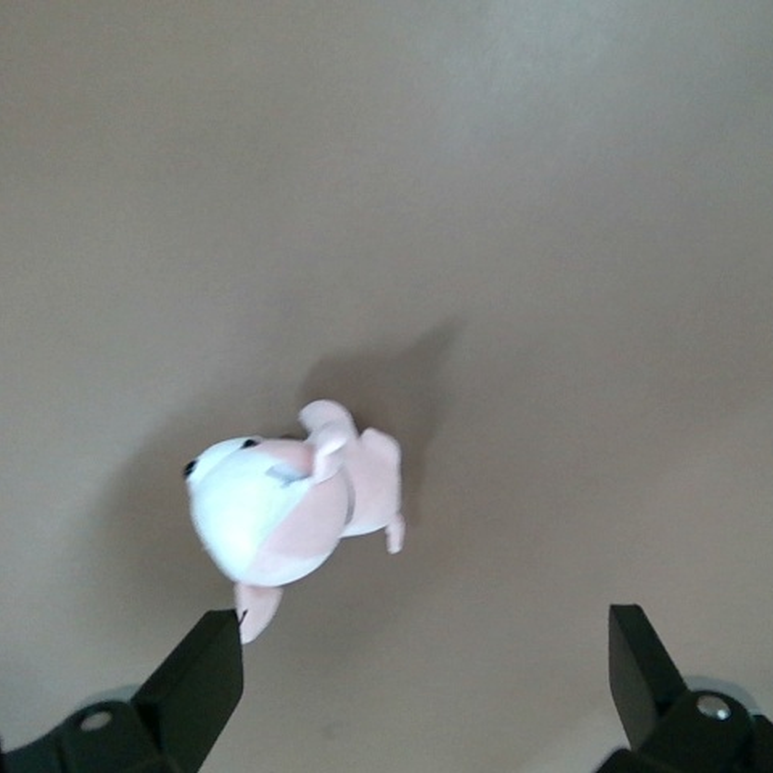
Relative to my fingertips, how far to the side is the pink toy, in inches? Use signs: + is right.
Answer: -4.4
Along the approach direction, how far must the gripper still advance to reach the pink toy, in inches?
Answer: 9.4
